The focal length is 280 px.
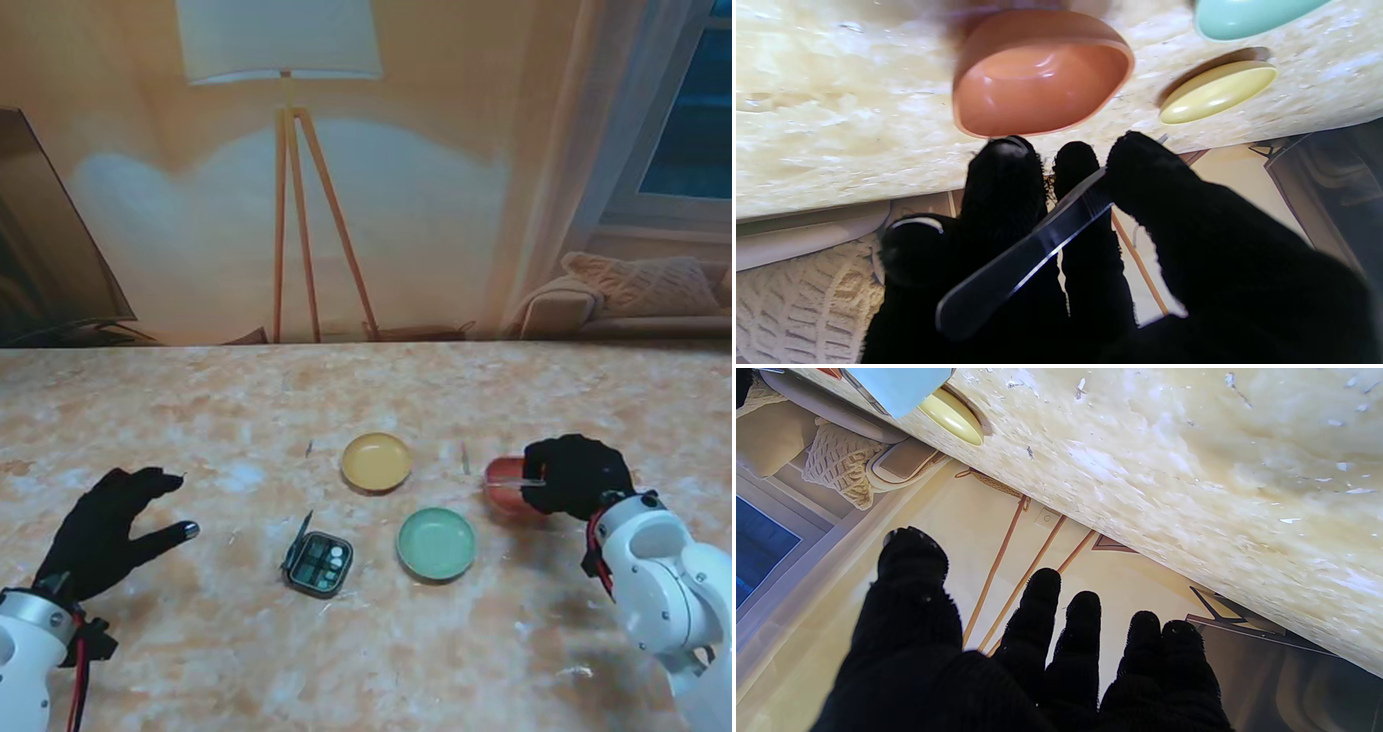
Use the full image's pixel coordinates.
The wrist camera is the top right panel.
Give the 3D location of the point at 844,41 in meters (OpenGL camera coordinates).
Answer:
(-0.098, 0.067, -0.131)

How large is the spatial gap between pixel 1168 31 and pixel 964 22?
0.129m

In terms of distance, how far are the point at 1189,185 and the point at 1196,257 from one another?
18 mm

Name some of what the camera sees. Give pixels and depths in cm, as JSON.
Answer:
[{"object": "red dish", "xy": [1040, 76], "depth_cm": 18.1}]

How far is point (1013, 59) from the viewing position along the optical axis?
162 mm

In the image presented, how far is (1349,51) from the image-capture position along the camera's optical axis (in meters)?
0.271

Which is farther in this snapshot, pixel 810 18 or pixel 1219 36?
pixel 1219 36

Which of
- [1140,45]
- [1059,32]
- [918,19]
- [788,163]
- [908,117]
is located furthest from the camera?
[788,163]

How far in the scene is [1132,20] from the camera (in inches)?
6.33

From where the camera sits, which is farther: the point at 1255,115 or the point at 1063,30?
the point at 1255,115

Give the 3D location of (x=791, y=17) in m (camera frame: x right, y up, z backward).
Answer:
(-0.107, 0.069, -0.113)

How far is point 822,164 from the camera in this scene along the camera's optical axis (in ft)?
0.824

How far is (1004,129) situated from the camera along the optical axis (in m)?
0.186

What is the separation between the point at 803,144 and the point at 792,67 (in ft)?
0.325

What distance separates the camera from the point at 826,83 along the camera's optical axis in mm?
155

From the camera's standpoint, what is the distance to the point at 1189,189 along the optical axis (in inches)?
2.68

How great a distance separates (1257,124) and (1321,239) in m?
0.339

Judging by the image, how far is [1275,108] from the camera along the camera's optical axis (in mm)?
410
